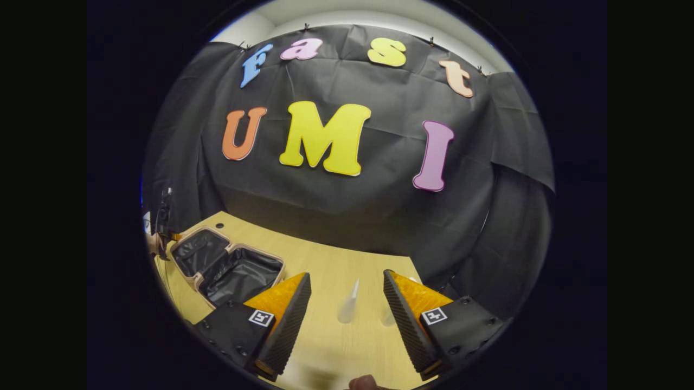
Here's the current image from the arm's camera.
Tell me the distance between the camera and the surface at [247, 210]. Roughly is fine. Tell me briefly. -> Close to 851 millimeters.
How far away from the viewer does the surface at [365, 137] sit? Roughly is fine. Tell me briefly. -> Approximately 641 millimeters.
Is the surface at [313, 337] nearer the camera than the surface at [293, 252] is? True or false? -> True.
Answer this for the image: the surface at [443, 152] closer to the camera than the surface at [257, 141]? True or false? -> True.
